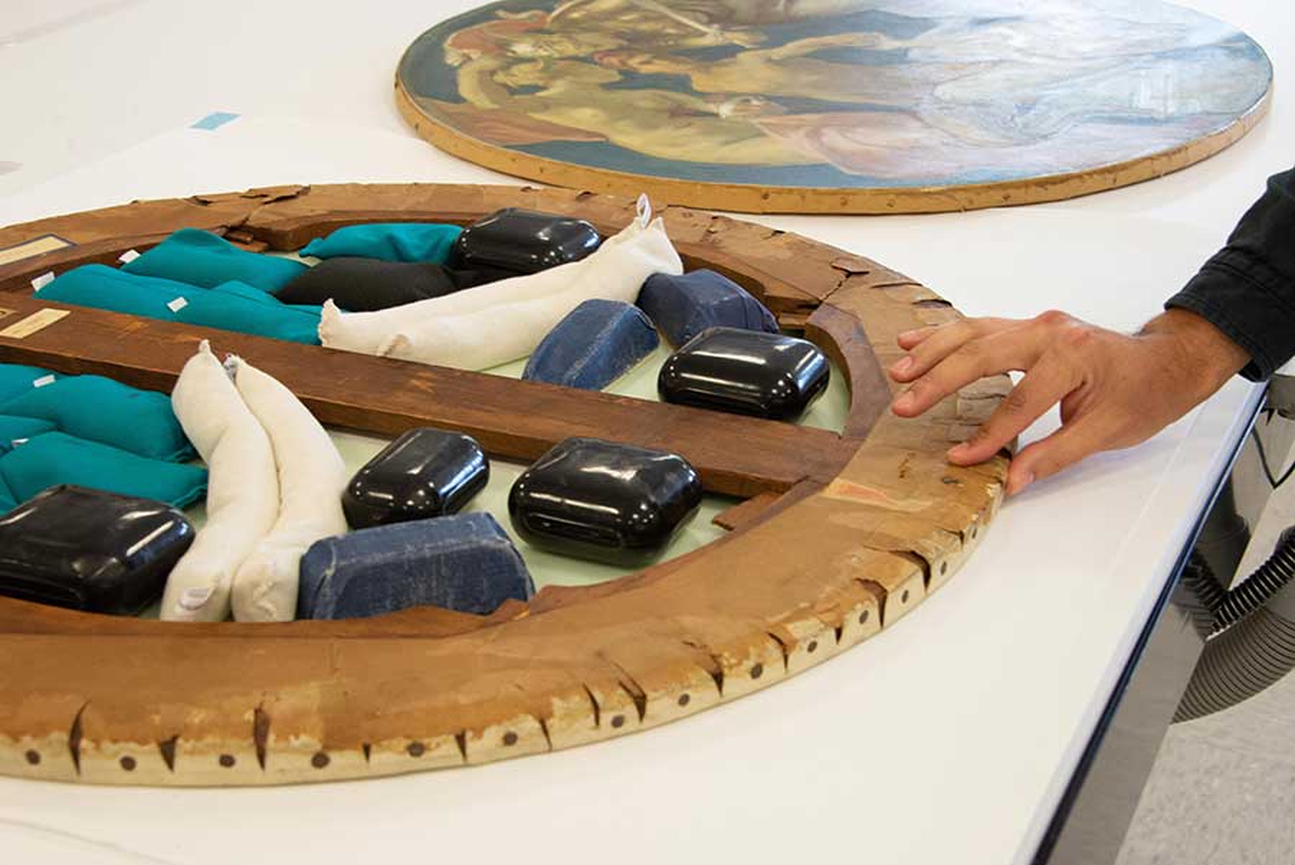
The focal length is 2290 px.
What's the camera depth reading for the white fabric sandbag near 464,300, in metres? ~1.50 m
How far away from the viewer does the blue denim weight near 412,569 sit, in metres? ~1.21 m
Tell me if the green padded cloth near 192,308 is nearer to the camera than 3 m. yes
Quick one: depth of the point at 707,143, in metres? ~1.92 m
Who's closer to the camera, the point at 1036,196 or the point at 596,376? the point at 596,376
Distance of the point at 1262,728 from the lens, in metres? ~2.20 m
